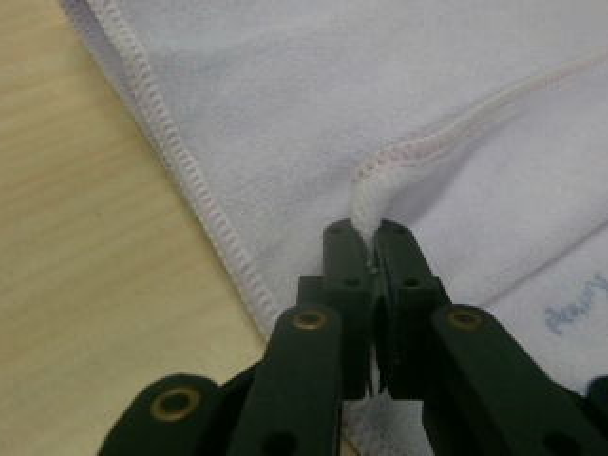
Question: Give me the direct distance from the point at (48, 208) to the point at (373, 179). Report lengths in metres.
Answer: About 0.095 m

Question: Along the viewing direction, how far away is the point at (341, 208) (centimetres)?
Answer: About 12.3 cm

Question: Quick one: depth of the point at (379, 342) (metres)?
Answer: About 0.087 m

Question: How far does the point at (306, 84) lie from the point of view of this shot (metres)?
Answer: About 0.149 m

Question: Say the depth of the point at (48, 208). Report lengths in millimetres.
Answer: About 123 mm

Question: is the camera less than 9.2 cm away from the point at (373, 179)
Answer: Nope

